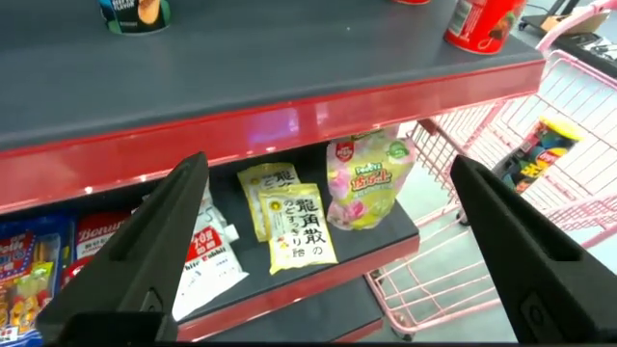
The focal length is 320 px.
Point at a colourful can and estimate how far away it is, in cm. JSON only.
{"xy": [555, 134], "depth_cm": 48.5}
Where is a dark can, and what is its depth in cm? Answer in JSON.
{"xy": [131, 15], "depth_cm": 30.5}
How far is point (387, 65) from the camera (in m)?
0.313
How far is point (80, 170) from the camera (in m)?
0.224
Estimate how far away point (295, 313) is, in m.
0.932
